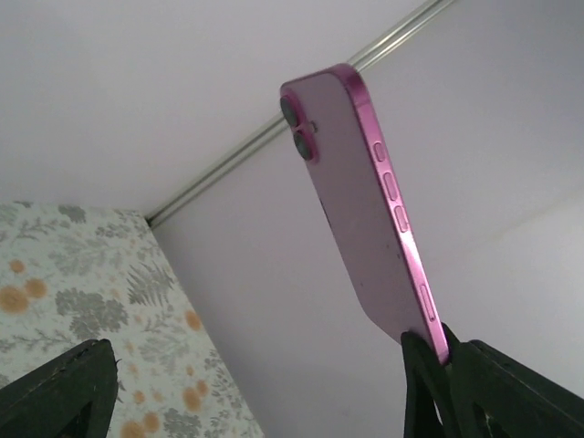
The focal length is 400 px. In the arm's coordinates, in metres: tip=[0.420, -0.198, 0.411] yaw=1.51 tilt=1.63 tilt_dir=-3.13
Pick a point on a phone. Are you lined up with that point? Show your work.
Phone: pixel (328, 109)
Where the gripper would land, going straight down: below the picture
Gap right in the picture ≈ -0.031 m
Gap up in the picture ≈ 0.083 m
Picture right, in the arm's axes = (cos(yaw), sin(yaw)) = (cos(1.51), sin(1.51)) = (0.061, 0.998)
Picture up, in the arm's axes = (-sin(yaw), cos(yaw)) = (-0.998, 0.061)
Move = gap right * picture right + gap up * picture up = -0.031 * (0.061, 0.998) + 0.083 * (-0.998, 0.061) = (-0.085, -0.026) m
Goal = tip + move = (0.420, -0.198) + (-0.085, -0.026) = (0.335, -0.224) m
Distance to move = sqrt((-0.085)^2 + (-0.026)^2) = 0.089 m
Lined up (within 0.02 m)? 0.089 >= 0.02, so no
